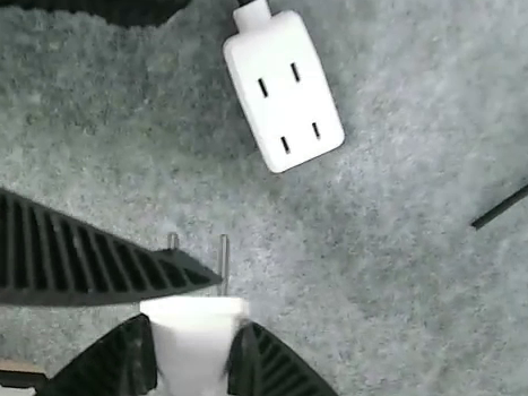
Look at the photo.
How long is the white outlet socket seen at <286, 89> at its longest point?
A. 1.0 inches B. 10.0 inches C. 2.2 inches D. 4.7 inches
C
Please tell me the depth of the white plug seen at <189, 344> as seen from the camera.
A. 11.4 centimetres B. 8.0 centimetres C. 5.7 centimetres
A
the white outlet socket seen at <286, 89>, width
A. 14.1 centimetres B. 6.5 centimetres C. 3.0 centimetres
C
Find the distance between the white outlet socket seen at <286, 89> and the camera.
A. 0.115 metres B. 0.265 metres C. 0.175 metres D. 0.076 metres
C
